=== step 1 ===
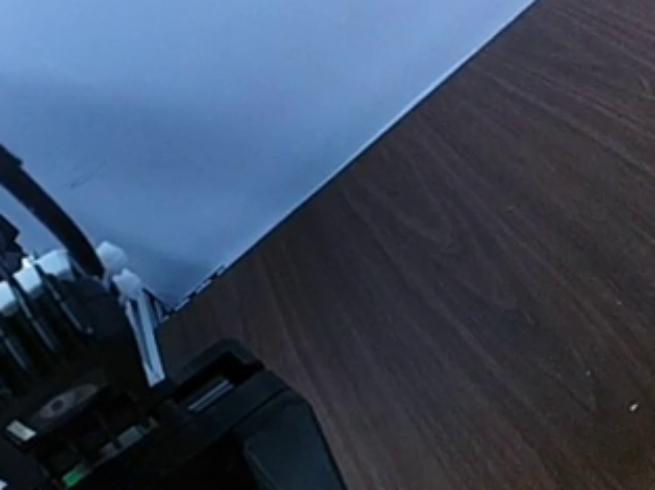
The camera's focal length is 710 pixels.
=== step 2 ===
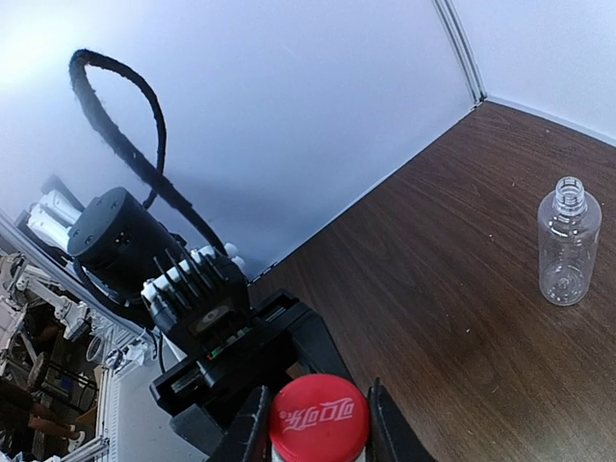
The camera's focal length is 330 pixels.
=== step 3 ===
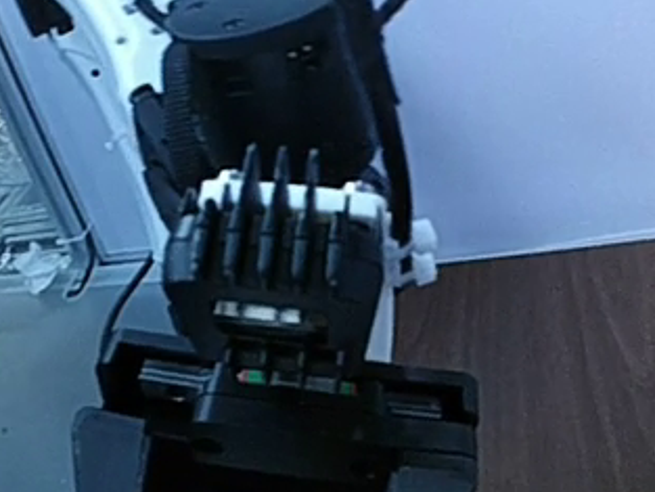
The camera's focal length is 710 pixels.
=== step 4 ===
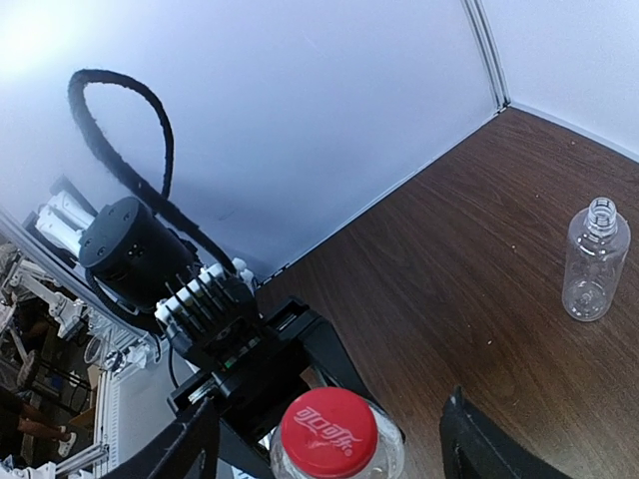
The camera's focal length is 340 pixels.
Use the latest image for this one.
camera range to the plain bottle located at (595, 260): 0.25 meters
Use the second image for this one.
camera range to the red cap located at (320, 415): 0.08 meters
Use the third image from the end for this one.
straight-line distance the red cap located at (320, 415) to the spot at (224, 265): 0.06 meters
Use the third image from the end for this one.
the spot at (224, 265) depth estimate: 0.12 meters
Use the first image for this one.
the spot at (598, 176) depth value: 0.48 meters
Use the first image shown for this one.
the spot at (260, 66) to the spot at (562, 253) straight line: 0.32 meters
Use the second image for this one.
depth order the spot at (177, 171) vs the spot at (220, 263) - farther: the spot at (177, 171)
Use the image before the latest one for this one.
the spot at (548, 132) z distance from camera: 0.63 meters
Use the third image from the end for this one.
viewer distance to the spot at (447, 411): 0.32 meters
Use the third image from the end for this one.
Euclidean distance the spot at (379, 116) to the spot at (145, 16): 0.50 meters
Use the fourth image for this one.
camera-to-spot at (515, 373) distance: 0.34 meters
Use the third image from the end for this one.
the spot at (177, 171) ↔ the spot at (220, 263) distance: 0.51 meters
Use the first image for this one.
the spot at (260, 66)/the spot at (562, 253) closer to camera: the spot at (562, 253)
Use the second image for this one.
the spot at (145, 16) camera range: 0.41 meters
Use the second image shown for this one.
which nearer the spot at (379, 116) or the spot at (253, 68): the spot at (253, 68)
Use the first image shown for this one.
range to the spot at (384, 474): 0.44 meters
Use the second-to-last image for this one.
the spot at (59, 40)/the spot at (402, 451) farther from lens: the spot at (59, 40)
